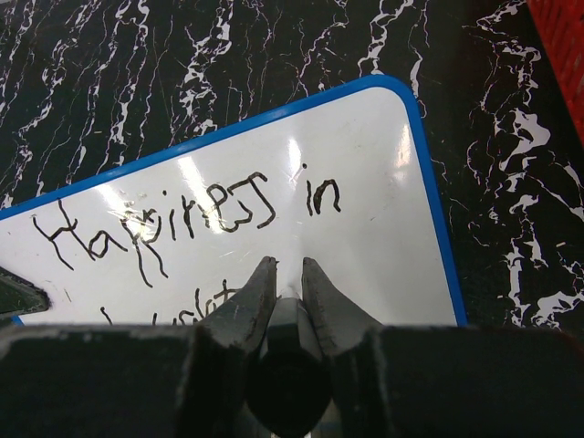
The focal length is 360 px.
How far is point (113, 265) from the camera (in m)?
0.230
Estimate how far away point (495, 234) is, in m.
0.276
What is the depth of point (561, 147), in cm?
28.1
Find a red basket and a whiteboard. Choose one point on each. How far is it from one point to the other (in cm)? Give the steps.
Red basket: pixel (558, 18), depth ≈ 26.3 cm
Whiteboard: pixel (323, 178), depth ≈ 19.4 cm
Difference in the image plane ≈ 22.1 cm
Depth difference = 26.3 − 19.4 = 6.9 cm
Total distance = √(difference in the image plane² + depth difference²) = √(22.1² + 6.9²) = 23.2 cm
